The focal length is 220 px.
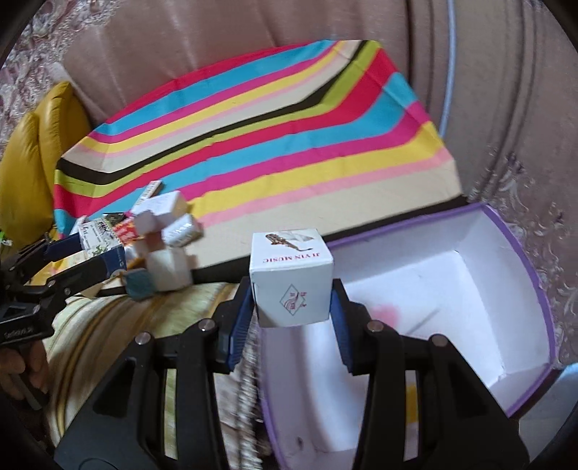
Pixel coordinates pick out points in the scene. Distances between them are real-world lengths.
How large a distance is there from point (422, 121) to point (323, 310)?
327mm

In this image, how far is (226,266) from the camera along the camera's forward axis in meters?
0.235

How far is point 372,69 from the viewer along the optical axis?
1.057 ft

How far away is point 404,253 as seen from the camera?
0.856 feet

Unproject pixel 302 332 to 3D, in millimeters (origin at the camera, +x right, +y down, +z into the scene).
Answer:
(13, 137, 261)

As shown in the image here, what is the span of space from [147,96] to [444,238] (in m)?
0.851

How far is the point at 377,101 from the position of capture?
336 millimetres

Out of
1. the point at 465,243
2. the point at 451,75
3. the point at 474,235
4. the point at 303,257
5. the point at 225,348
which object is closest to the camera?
the point at 225,348

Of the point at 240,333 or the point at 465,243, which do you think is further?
the point at 465,243

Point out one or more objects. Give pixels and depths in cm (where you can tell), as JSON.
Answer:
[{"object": "cloth", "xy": [253, 137], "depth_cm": 40.3}, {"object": "open bin", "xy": [513, 253]}]

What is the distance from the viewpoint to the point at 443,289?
258 mm

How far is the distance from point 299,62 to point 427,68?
1.185ft

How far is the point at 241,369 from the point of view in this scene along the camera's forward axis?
0.487 ft

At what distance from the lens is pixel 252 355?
167 mm

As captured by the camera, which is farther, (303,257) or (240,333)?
(303,257)

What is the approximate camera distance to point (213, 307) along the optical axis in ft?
0.617

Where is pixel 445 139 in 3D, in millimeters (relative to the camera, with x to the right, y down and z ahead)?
(520, -291, 578)

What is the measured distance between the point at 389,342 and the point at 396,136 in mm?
347
